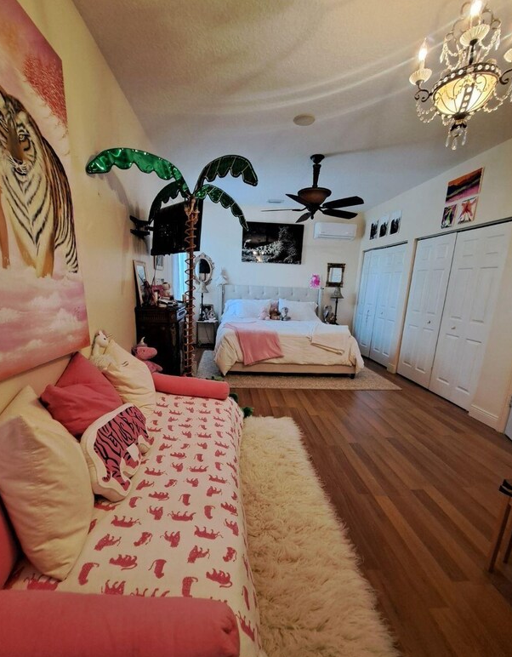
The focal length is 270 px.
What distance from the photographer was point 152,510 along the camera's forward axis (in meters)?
1.02

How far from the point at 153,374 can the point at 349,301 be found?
4659mm

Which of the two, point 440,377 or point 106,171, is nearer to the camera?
point 106,171

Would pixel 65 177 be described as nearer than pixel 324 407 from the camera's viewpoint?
Yes

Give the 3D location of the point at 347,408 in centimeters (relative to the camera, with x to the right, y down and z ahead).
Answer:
(99, 87, 292)

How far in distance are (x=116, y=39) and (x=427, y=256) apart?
3.83 m

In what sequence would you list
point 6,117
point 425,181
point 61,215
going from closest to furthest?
1. point 6,117
2. point 61,215
3. point 425,181

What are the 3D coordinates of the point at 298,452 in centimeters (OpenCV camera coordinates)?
(33, 96, 207)

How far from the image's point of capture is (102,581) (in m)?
0.75

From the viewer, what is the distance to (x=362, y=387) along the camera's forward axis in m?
3.52

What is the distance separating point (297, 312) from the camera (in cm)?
499

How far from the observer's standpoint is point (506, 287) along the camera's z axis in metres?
2.62

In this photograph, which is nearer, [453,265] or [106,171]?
[106,171]

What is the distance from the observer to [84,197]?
160 centimetres

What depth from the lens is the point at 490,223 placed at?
9.31 feet

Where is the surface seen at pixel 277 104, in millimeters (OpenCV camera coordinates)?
(173, -1795, 2218)

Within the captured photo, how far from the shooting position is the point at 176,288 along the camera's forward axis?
468 centimetres

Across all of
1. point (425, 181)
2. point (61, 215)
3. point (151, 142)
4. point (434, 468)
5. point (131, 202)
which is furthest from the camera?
point (425, 181)

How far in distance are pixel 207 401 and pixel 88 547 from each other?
1136 millimetres

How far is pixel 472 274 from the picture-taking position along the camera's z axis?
3013 mm

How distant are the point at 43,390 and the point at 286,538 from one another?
1388 millimetres

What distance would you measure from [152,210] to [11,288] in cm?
181

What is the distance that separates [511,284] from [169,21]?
332 cm
